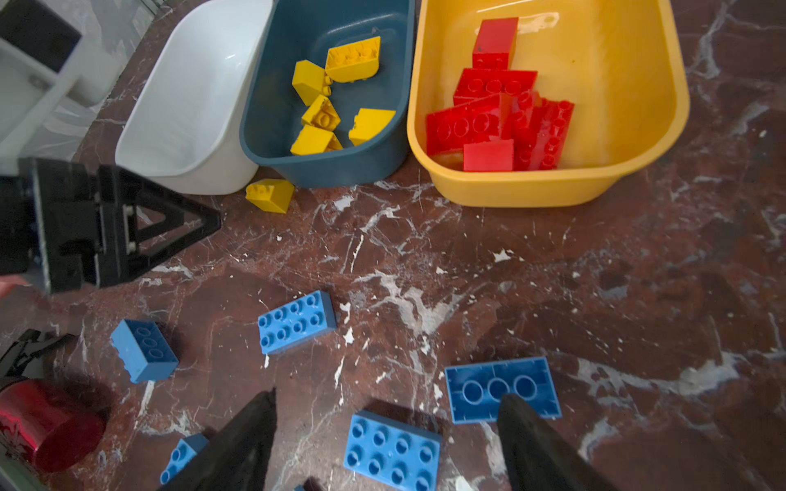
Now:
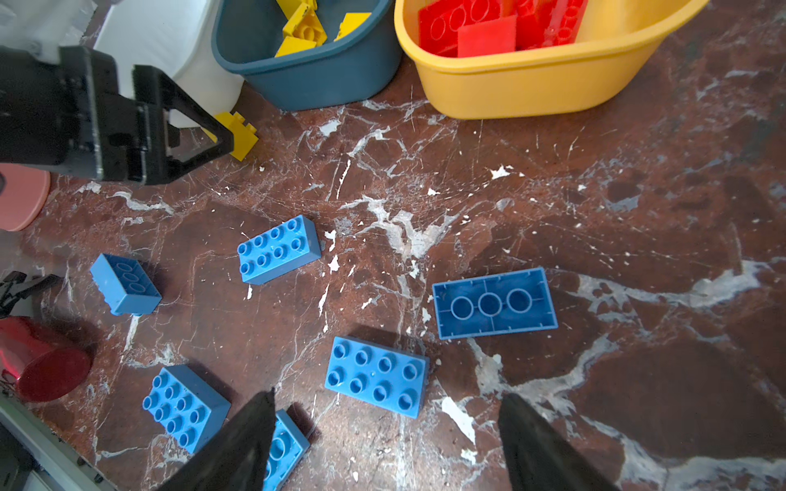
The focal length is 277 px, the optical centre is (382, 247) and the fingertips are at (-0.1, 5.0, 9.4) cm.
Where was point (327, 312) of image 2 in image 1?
[342, 385]
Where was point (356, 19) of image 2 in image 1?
[370, 117]
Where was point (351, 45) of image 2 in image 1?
[365, 150]
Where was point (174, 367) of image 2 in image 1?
[192, 438]
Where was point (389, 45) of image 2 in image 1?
[399, 143]
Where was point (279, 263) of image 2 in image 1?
[298, 336]
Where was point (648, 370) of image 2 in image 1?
[646, 457]
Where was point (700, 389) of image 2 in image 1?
[694, 476]
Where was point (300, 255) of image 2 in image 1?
[318, 329]
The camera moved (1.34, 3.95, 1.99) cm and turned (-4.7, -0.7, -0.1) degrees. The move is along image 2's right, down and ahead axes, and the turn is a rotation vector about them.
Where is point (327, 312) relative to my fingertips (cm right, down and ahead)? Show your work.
Match in image 1: (342, 385)
Lens distortion: small, but non-square pixels can throw off triangulation
Depth ≈ 21.7 cm
Right of the camera ≈ -4.3 cm
Down from the camera ≈ 4.8 cm
From the fingertips = (right, down, depth) − fingertips = (-4.3, 4.8, 21.7) − (-0.1, 5.0, 9.4) = (-4.2, -0.2, 12.3) cm
Between the fingers? no
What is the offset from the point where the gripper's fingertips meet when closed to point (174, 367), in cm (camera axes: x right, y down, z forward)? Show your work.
Match in image 1: (192, 438)
Lens distortion: small, but non-square pixels can throw off triangulation
Depth ≈ 23.6 cm
Right of the camera ≈ -17.7 cm
Down from the camera ≈ 9.6 cm
From the fingertips = (right, down, depth) − fingertips = (-17.7, 9.6, 23.6) − (-0.1, 5.0, 9.4) = (-17.6, 4.6, 14.2) cm
Between the fingers? no
